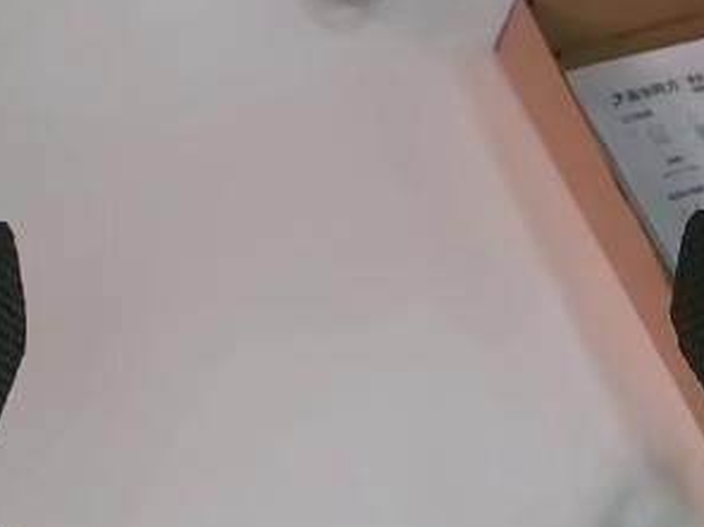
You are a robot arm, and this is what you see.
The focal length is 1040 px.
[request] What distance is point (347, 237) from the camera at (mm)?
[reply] 425 millimetres
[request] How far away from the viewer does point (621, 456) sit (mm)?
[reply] 405 millimetres
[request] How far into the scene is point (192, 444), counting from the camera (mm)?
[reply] 374 millimetres
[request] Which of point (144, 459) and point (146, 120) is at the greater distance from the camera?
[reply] point (146, 120)
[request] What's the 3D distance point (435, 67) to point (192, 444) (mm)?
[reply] 208 millimetres
